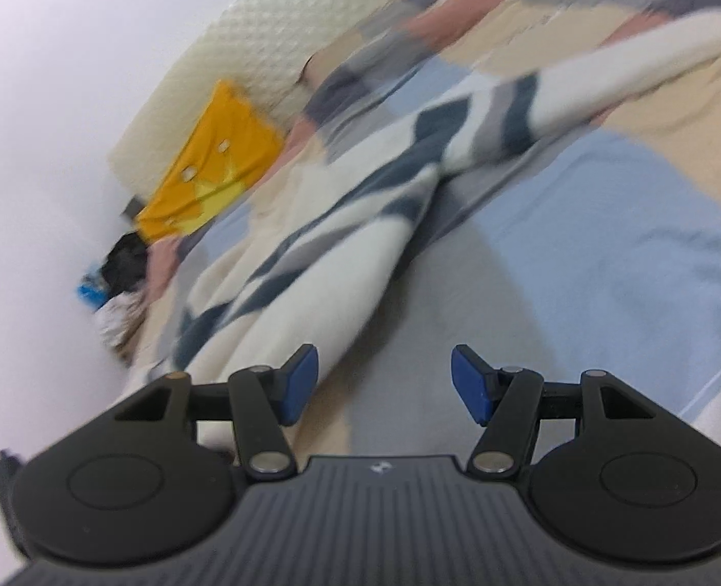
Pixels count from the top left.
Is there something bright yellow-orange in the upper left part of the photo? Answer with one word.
Yes
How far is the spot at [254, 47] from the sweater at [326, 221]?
0.925 m
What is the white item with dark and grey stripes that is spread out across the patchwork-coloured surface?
A striped sweater
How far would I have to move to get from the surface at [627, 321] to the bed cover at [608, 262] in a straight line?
0.045 m
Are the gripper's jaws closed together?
No, they are apart
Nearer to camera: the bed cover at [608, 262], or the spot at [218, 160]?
the bed cover
